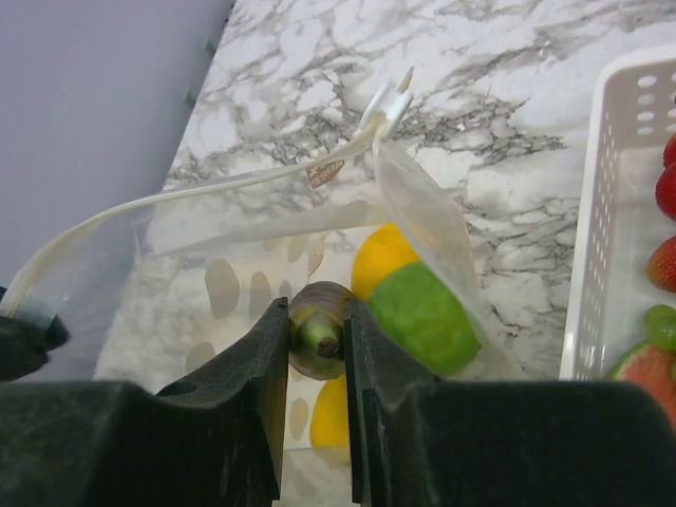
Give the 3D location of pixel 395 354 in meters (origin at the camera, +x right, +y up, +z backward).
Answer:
(0.012, -0.022, -0.094)

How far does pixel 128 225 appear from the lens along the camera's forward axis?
0.572m

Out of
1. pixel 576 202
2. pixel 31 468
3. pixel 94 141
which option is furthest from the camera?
pixel 94 141

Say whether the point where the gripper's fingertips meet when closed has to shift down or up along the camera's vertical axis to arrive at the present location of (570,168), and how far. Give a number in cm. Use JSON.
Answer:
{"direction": "up", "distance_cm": 8.5}

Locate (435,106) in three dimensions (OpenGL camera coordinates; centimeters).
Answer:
(9.0, 14.3, -39.2)

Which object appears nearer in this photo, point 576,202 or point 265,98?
point 576,202

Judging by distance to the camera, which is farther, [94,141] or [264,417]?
[94,141]

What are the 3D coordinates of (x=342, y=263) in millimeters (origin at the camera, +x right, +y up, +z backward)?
(1, -7, -396)

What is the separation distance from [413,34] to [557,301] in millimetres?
317

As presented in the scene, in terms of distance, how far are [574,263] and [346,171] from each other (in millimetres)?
248

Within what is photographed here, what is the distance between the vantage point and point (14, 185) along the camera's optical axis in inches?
21.22

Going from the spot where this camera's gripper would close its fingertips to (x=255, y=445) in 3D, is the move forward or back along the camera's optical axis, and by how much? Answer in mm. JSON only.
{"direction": "back", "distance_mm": 72}

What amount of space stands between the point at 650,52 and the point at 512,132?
4.89 inches

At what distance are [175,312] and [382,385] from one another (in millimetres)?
475

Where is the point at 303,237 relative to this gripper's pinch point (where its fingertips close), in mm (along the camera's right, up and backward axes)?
(-33, 40, -281)

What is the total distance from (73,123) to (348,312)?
62.7cm

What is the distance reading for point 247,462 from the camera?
0.071 meters

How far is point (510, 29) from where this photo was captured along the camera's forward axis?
14.59 inches

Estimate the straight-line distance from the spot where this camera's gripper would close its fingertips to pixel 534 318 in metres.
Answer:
0.199

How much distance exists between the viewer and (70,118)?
58.0 cm

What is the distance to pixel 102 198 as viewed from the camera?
62.5 centimetres

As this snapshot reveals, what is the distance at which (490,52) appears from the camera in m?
0.375

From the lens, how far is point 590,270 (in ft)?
0.714

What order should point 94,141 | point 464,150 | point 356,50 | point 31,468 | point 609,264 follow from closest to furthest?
point 31,468 < point 609,264 < point 464,150 < point 356,50 < point 94,141

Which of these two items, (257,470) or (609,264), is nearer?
(257,470)

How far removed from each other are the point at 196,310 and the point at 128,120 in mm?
356

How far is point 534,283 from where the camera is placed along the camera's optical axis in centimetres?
29.4
